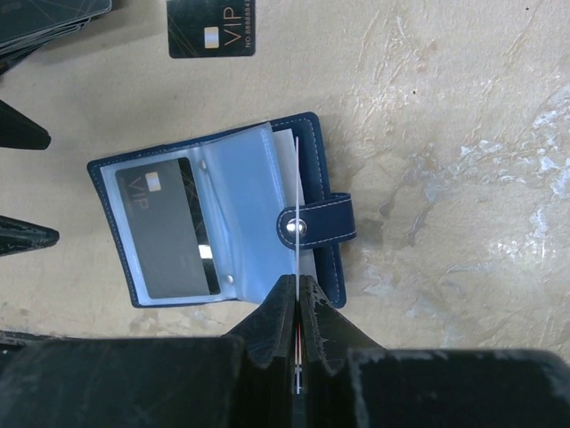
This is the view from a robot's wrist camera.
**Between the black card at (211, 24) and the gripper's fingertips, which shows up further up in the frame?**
the black card at (211, 24)

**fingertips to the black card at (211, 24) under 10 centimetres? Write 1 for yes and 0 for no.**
0

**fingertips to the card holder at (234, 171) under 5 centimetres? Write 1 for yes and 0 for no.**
0

